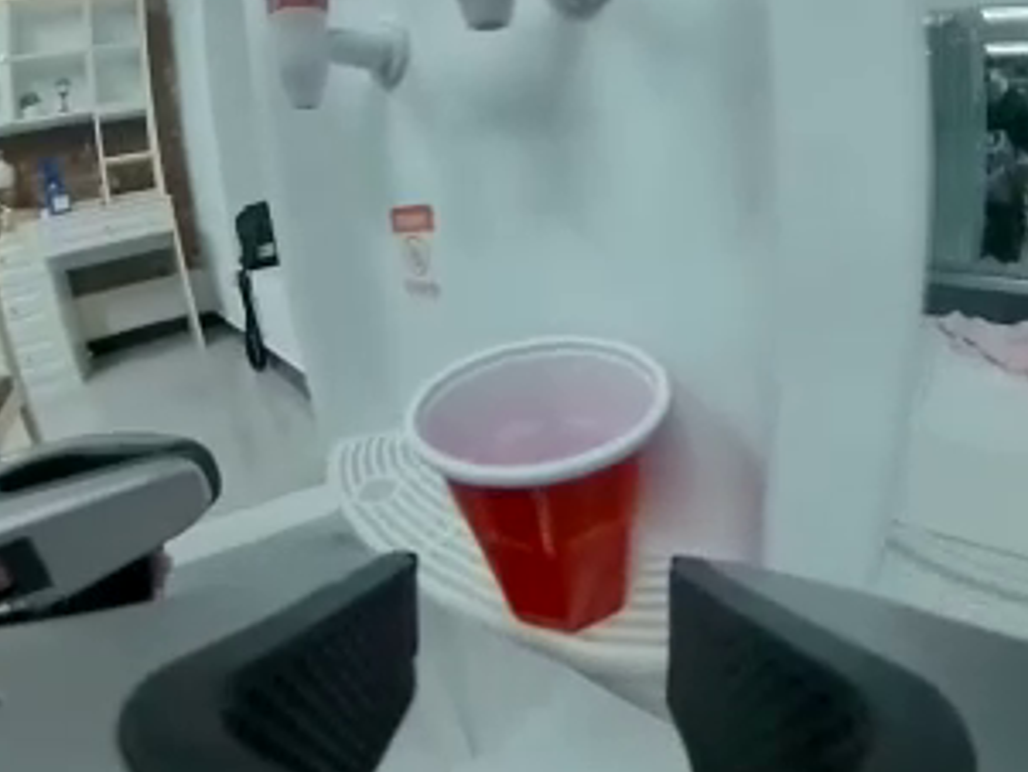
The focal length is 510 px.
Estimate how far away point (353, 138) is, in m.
0.245
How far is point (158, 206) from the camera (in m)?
2.035
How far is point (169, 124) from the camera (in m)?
2.348
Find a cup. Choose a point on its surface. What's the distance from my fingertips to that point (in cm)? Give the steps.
Where the fingertips would meet: at (522, 555), depth: about 10.7 cm
Cup: at (551, 483), depth: about 11.7 cm
Forward = object depth - fingertip depth = 11.7 - 10.7 = 1.0 cm
Right of the fingertips: about 0.6 cm
Down from the fingertips: about -1.3 cm
Straight-line distance = sqrt(forward^2 + right^2 + down^2) = sqrt(1.0^2 + 0.6^2 + (-1.3)^2) = 1.7 cm
